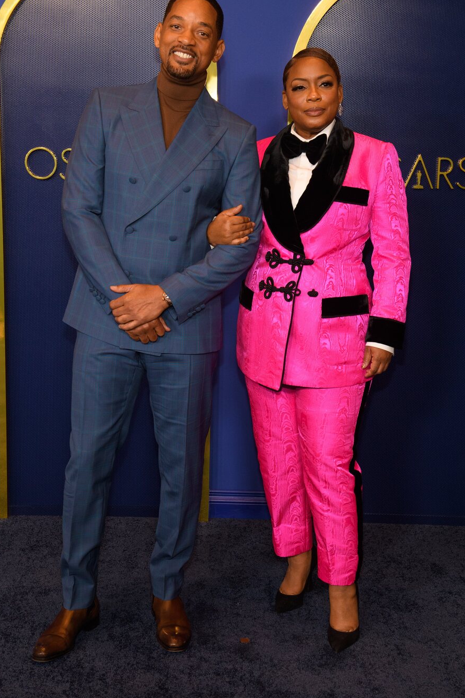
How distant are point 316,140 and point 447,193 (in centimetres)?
87

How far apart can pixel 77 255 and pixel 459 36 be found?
5.62 ft

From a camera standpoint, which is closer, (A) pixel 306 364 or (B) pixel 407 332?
(A) pixel 306 364

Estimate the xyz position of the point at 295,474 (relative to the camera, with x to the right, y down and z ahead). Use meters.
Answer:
(0.20, 0.40, 2.32)

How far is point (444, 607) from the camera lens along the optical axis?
2.38 m

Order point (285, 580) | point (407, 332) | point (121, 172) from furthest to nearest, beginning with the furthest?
point (407, 332) → point (285, 580) → point (121, 172)

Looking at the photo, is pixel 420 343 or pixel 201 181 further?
pixel 420 343

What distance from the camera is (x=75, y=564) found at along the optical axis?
82.5 inches

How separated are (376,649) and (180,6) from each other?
1.94 meters

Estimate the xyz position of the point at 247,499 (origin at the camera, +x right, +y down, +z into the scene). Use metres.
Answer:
(0.06, 0.63, 3.03)

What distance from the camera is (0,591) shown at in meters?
2.38

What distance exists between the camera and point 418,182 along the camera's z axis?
276 cm

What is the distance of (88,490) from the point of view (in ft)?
6.82

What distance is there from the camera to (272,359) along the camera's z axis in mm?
2168

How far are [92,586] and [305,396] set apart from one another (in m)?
0.85

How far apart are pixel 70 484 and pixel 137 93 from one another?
3.72ft

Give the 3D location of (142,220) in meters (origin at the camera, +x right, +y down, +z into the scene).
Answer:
(-0.25, -0.36, 2.00)

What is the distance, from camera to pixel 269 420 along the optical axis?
2.28 m

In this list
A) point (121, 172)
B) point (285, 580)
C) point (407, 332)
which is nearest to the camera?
point (121, 172)

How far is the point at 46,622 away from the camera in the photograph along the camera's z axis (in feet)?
7.29

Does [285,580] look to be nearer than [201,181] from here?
No

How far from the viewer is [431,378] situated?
2916mm

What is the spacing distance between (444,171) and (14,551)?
85.3 inches
